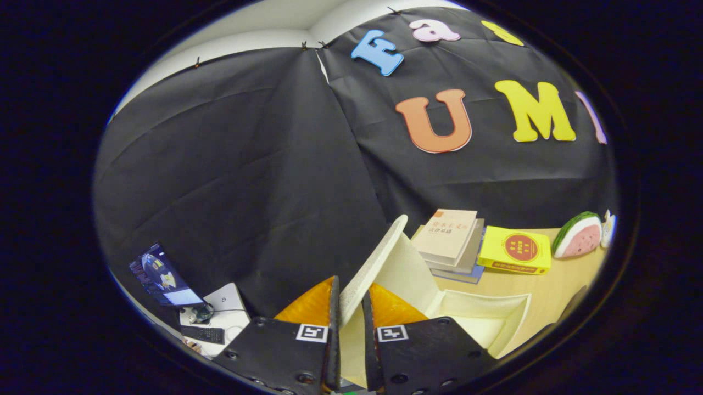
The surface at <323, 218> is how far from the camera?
33.2 in
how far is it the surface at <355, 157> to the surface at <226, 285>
41.9 in
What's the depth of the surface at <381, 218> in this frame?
39.4 in
